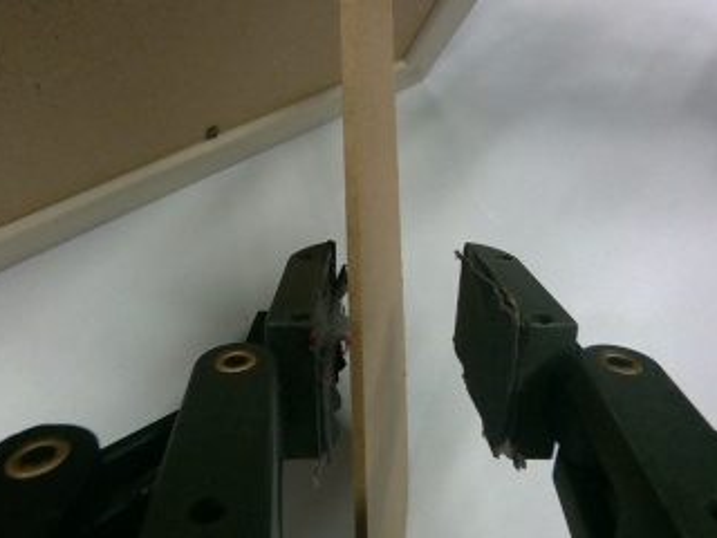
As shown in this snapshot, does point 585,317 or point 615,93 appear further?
point 615,93

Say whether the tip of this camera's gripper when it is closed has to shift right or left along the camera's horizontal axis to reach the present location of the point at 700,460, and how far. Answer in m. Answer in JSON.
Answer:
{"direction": "right", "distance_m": 0.028}

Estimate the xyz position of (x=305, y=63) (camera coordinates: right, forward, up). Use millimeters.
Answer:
(-21, 196, 83)

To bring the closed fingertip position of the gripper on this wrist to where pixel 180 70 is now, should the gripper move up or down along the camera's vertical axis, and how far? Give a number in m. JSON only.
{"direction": "up", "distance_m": 0.068}

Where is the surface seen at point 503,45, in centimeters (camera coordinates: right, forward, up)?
(8.5, 28.5, 13.1)

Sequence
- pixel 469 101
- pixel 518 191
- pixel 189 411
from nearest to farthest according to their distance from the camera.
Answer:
pixel 189 411 < pixel 518 191 < pixel 469 101

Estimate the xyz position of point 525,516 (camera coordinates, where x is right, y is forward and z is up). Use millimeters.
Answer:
(50, 146, -75)

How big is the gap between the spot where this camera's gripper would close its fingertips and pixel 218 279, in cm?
9.4

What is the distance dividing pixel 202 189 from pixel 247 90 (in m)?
0.05

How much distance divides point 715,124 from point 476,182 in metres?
0.15

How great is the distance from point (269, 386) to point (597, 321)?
6.25 inches

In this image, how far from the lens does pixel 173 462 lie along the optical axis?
55mm

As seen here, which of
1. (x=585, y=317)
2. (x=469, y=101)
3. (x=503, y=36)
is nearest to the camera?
(x=585, y=317)

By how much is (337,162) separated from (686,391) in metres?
0.16

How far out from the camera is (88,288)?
176 millimetres

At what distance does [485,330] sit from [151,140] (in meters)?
0.15

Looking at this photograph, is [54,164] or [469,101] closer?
[54,164]

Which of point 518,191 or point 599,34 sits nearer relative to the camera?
point 518,191

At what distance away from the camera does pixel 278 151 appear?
22.2 cm

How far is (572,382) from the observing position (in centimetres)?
7.0

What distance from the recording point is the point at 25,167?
0.15 metres

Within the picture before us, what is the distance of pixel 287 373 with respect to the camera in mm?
77

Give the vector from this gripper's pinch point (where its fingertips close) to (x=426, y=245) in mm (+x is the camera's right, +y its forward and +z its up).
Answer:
(19, 88, 12)

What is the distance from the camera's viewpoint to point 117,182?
0.608 feet

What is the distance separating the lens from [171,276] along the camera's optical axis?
0.18 meters

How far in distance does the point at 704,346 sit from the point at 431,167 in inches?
5.14

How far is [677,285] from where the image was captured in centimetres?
19.9
